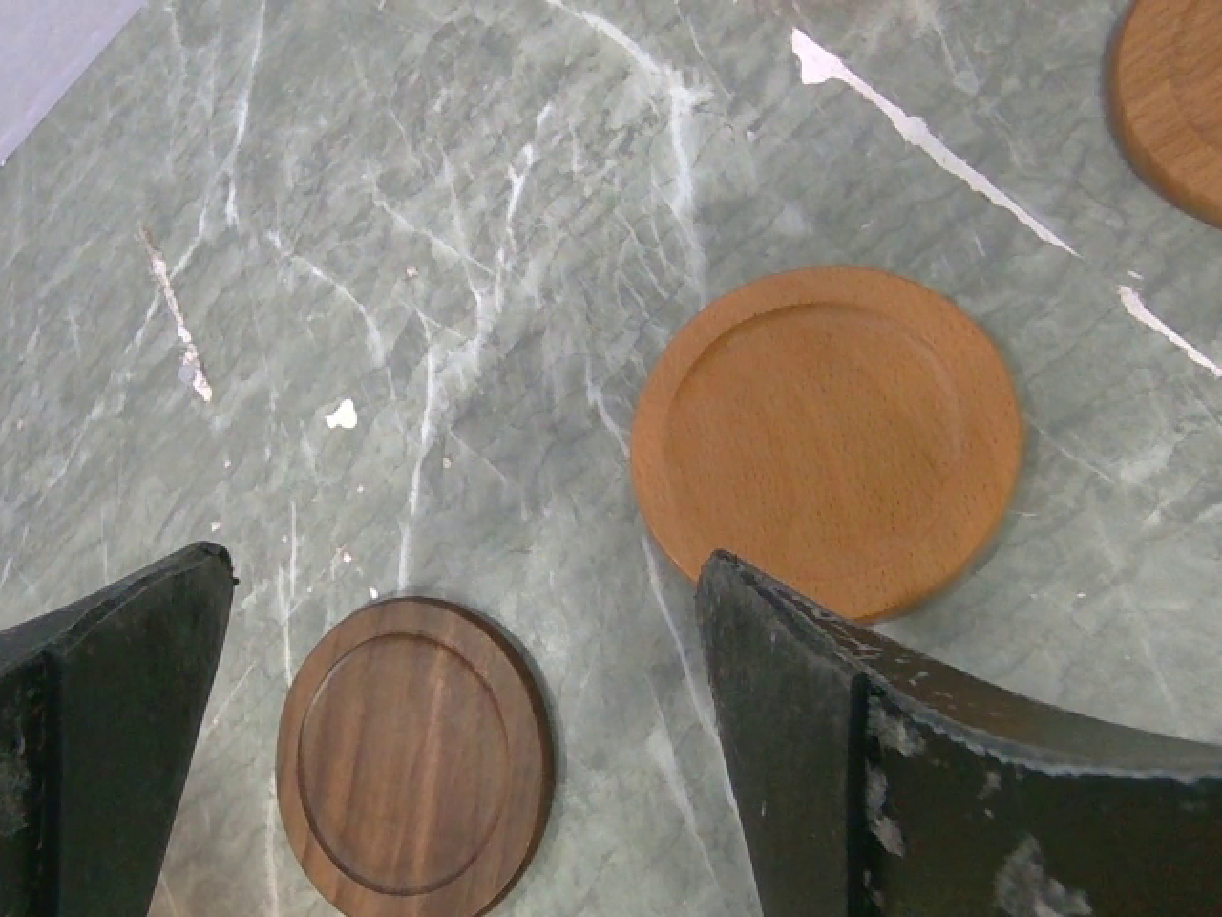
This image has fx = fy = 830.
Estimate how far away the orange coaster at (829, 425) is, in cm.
19.2
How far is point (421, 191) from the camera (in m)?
0.286
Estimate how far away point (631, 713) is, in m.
0.210
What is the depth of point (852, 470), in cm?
19.4
